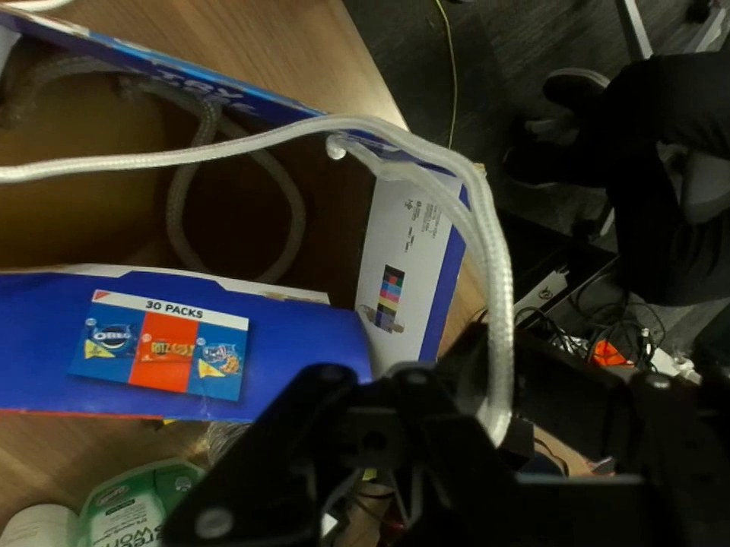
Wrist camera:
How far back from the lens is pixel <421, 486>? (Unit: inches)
4.1
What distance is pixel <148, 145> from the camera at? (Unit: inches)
17.5
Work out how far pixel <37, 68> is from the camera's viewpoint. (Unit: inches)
15.7
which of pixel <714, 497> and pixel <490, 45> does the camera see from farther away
pixel <490, 45>
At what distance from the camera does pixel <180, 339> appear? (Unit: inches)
11.7
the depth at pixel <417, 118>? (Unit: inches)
50.6
